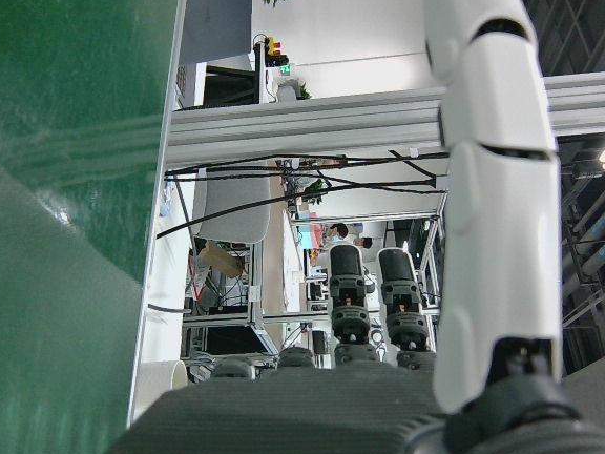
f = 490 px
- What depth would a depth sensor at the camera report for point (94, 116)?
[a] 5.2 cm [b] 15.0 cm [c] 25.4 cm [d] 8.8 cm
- c
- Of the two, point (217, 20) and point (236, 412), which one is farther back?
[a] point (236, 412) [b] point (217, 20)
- b
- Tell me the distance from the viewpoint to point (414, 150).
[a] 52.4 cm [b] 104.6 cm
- a
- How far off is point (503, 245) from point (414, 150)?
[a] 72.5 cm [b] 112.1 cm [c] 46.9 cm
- c
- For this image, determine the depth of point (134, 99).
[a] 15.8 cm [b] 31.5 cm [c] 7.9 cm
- b
